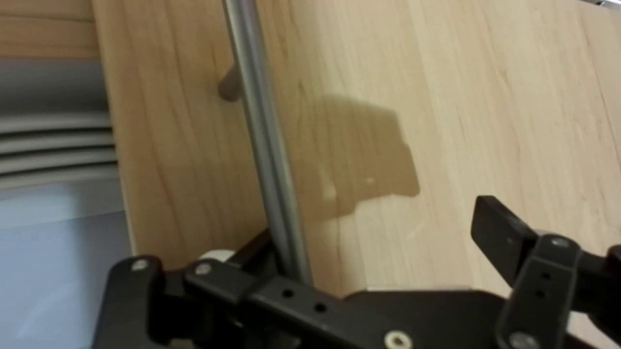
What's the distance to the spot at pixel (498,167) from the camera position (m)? 0.240 m
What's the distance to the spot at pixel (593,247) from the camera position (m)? 0.284 m
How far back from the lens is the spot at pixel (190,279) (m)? 0.100 m
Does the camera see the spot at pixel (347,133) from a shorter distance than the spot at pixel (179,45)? No
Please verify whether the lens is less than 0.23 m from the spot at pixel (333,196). Yes
